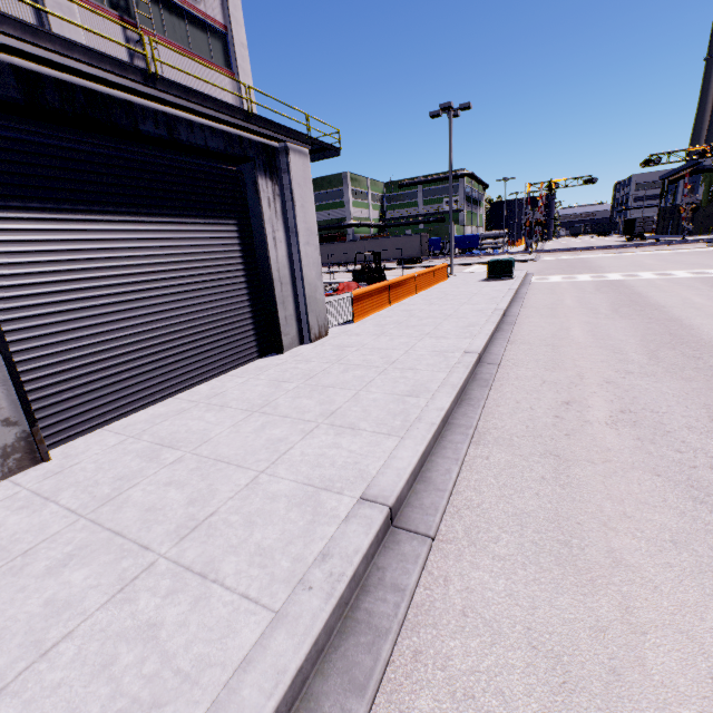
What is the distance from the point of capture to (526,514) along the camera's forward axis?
3.47m

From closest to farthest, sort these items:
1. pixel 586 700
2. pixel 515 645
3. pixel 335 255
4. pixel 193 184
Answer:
1. pixel 586 700
2. pixel 515 645
3. pixel 193 184
4. pixel 335 255

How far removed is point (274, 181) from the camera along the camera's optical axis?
8336 mm

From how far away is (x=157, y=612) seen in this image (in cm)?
253

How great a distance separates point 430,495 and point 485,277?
800 inches

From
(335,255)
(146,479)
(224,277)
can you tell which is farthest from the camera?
(335,255)

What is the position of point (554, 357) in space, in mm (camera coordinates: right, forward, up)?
(4303, 7758, -12)

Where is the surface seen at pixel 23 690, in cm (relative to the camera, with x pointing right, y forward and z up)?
(-198, 213, -199)

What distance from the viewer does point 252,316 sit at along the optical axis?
8367 millimetres

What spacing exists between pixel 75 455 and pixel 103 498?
4.83 feet

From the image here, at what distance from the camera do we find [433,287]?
19.2m

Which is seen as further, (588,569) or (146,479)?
(146,479)

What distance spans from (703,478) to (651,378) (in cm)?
309

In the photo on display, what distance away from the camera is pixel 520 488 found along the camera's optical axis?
3832 millimetres

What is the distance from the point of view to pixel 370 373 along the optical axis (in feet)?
22.8

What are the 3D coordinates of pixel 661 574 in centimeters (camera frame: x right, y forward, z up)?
(236, 276, -169)

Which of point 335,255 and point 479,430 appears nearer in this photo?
point 479,430

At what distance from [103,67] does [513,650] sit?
1400cm

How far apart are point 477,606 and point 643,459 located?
292 centimetres

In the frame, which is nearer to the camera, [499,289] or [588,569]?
[588,569]

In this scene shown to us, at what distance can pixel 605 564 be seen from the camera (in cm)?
288

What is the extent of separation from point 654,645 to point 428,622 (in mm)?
1432

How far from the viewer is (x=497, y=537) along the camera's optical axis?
3.23 meters
